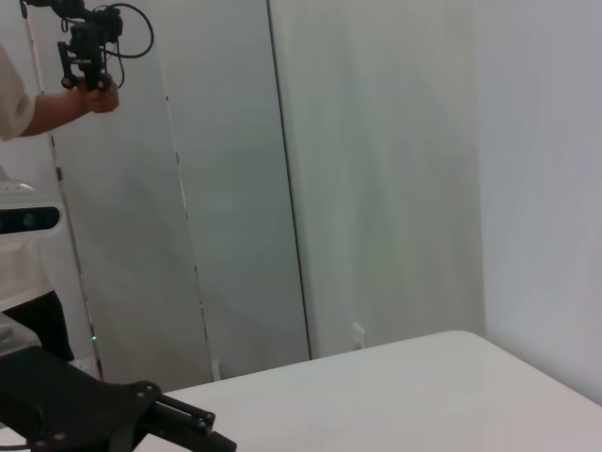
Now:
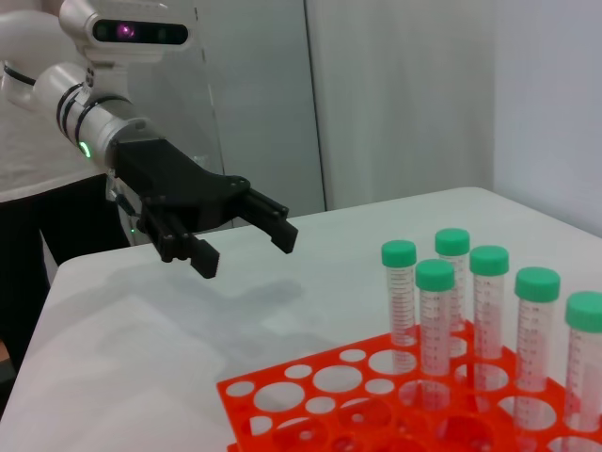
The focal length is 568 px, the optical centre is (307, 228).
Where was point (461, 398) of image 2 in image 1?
out of view
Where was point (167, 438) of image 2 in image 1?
out of view
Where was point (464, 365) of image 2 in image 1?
out of view
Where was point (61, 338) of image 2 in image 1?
out of view
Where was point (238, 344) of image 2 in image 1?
out of view
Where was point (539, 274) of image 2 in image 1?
out of view
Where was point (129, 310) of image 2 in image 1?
out of view
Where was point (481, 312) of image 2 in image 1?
out of view
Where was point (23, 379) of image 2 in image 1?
out of view
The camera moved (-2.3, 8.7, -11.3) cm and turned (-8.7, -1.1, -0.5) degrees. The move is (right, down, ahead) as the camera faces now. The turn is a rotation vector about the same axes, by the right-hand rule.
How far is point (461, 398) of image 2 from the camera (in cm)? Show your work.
Same point in image 1: out of view, so can't triangulate
Estimated depth ~ 32.6 cm
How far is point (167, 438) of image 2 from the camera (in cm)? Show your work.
Same point in image 1: out of view, so can't triangulate
Estimated depth ~ 40.6 cm
